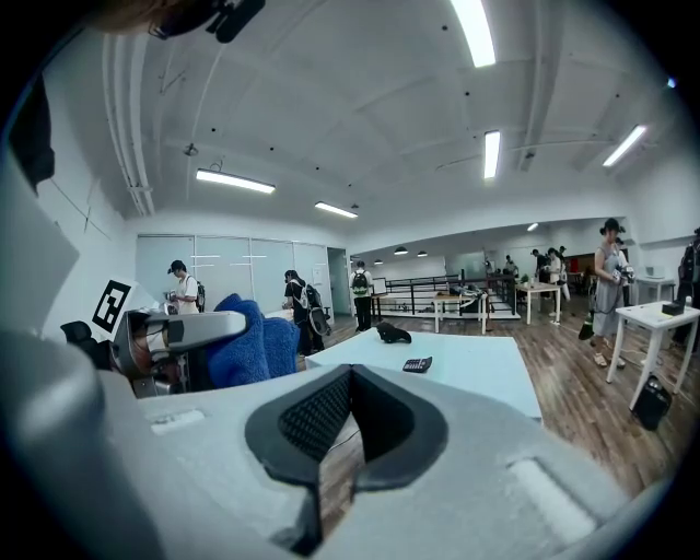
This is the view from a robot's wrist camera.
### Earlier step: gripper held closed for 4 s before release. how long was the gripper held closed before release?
4 s

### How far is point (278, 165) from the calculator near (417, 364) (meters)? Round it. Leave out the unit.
3.8

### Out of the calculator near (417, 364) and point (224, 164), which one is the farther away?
point (224, 164)

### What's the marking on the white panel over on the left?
It has a black square fiducial-style marker with a white pattern inside.

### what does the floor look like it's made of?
Wood or wood-look planks

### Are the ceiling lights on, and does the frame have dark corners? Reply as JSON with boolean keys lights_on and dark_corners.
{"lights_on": true, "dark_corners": true}

